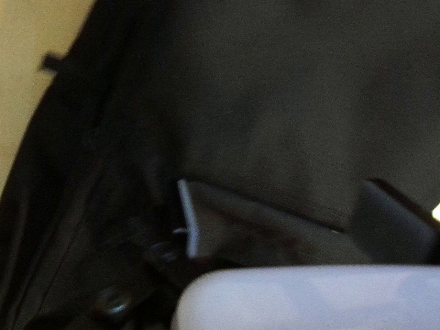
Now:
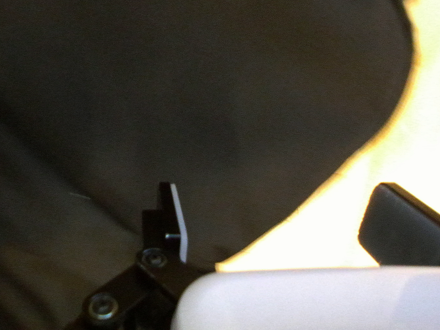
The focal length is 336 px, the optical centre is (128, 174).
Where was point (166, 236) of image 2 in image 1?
on the gripper
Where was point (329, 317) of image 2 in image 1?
on the gripper
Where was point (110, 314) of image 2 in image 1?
on the gripper
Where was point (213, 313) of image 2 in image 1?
on the gripper
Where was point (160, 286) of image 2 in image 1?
on the gripper
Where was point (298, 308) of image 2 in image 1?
on the gripper
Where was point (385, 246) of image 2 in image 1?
on the gripper
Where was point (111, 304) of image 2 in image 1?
on the gripper
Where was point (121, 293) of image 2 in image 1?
on the gripper
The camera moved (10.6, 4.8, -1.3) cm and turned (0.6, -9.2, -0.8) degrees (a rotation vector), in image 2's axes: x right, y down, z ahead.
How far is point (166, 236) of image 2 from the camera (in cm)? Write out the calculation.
Same point in image 1: it moves with the camera, so can't triangulate
Estimated depth ≈ 10.9 cm
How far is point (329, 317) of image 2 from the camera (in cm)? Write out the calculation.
Same point in image 1: it moves with the camera, so can't triangulate
Estimated depth ≈ 6.7 cm
